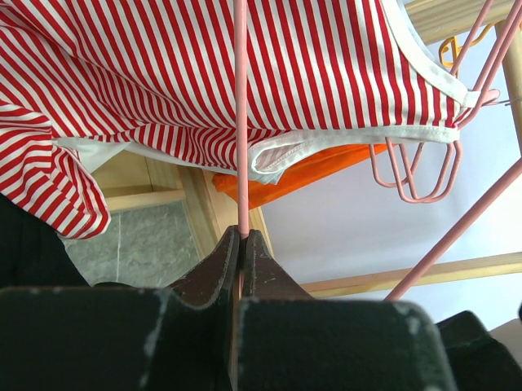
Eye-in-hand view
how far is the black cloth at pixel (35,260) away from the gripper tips 0.219m.
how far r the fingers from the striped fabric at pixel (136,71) 0.167m.
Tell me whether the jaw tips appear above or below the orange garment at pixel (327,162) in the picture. Below.
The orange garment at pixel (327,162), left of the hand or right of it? Right.
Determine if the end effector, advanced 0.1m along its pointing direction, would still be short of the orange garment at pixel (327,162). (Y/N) Y.
